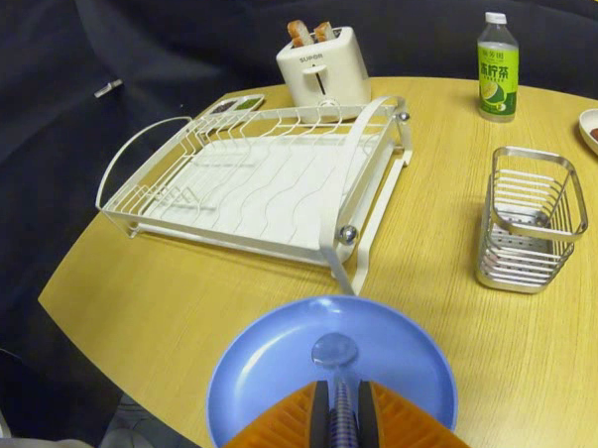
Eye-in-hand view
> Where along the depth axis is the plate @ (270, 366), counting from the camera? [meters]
0.25 m
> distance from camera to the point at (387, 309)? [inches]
9 in
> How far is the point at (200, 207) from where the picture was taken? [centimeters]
45 cm
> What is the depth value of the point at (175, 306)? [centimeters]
35 cm
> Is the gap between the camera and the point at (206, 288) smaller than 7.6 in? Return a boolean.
false
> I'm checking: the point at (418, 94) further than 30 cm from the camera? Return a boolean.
true
